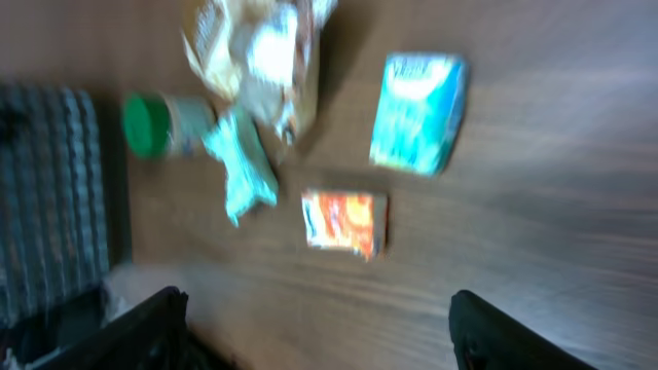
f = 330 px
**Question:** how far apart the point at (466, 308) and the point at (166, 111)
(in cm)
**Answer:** 36.0 cm

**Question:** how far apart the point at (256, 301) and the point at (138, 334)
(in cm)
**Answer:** 35.7 cm

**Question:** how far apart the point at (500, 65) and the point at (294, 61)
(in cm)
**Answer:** 14.0 cm

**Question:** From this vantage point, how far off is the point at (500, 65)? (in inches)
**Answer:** 8.3 in

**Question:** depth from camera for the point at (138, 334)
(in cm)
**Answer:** 7.2 cm

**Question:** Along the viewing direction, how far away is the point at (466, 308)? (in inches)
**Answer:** 3.3 in

